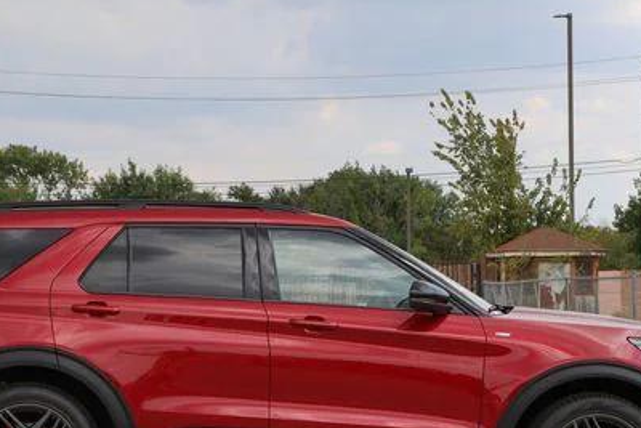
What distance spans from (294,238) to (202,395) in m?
1.02

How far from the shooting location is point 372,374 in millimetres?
7553

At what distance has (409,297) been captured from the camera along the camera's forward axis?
764 centimetres

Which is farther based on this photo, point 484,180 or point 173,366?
point 484,180

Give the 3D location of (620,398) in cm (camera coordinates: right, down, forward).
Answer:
(162, 99, 777)

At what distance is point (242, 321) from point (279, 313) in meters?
0.20

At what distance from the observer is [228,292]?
305 inches

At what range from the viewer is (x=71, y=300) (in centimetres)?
767

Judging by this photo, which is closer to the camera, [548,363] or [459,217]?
[548,363]

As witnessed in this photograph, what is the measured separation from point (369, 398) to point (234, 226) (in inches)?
47.6

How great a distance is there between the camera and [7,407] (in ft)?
24.7

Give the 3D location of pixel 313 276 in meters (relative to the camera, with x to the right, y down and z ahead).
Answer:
(-0.04, 0.34, 7.80)

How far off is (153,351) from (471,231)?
127ft

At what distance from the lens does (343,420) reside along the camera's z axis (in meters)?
7.52

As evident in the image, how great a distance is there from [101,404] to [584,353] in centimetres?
258

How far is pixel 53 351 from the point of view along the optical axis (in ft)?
24.7

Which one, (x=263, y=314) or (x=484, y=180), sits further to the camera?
(x=484, y=180)

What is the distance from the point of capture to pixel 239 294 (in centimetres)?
773

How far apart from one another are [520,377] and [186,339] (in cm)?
178

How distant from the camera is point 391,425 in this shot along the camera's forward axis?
7.52m

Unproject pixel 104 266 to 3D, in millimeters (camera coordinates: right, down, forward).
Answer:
(-1184, 291, 7818)
